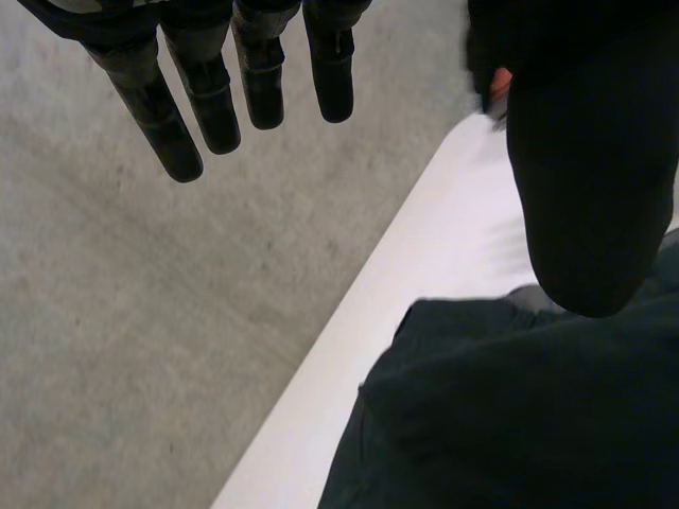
Find which of pixel (x=110, y=243) and pixel (x=427, y=129) lies farther from the camera.
Probably pixel (x=427, y=129).
Find which of pixel (x=33, y=349) and pixel (x=233, y=158) lies farther from the camera.
Probably pixel (x=233, y=158).
What is the depth value of pixel (x=180, y=192) in cm?
The camera is 68.3 centimeters from pixel (x=180, y=192).
the depth at pixel (x=253, y=246) in cm?
Maybe 72.5 centimeters.
Estimate the distance between the camera and pixel (x=80, y=76). Report lengths in cm.
Its depth is about 63.4 centimeters.
